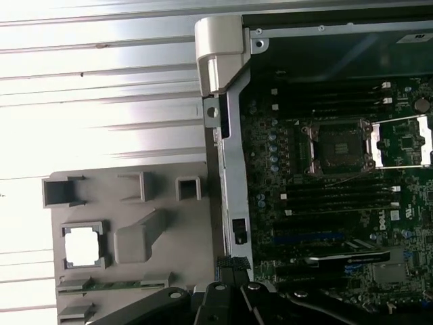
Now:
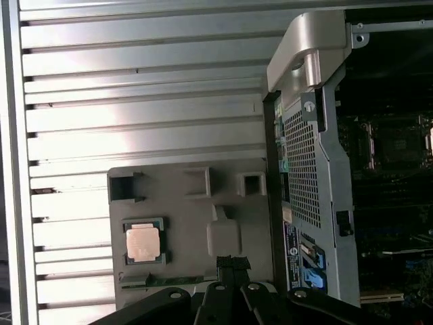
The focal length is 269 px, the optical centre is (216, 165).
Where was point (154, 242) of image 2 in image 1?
[93, 246]
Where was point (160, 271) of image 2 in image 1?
[101, 275]
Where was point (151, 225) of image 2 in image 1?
[90, 229]
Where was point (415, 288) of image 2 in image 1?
[356, 293]
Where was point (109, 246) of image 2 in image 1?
[51, 250]
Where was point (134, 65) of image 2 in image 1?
[79, 69]
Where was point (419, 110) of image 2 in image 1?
[362, 113]
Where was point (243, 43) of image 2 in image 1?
[186, 47]
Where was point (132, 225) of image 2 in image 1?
[72, 229]
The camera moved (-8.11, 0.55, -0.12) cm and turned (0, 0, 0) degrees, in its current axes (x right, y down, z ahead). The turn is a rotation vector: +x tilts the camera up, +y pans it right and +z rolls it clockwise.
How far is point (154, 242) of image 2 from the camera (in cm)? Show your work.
In image 1: (93, 246)
Lens distortion: small
With the camera's turn undone = (93, 246) rotated by (0, 0, 0) degrees = (93, 246)
Disparity in x = 93 - 154 = -61 px
Pixels from centre = 93 - 216 = -123 px
Depth = (focal length * move right - pixels from centre * move ahead) / disparity = (269 * (-8.11) - (-123) * (-0.12)) / (-61) = (-2181.59 - 14.76) / (-61) = -2196.35 / (-61) = 36.0 cm
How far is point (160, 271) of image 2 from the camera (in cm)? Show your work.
In image 1: (101, 275)
Lens distortion: small
With the camera's turn undone = (101, 275) rotated by (0, 0, 0) degrees = (101, 275)
Disparity in x = 101 - 160 = -59 px
Pixels from centre = 101 - 216 = -115 px
Depth = (focal length * move right - pixels from centre * move ahead) / disparity = (269 * (-8.11) - (-115) * (-0.12)) / (-59) = (-2181.59 - 13.8) / (-59) = -2195.39 / (-59) = 37.2 cm
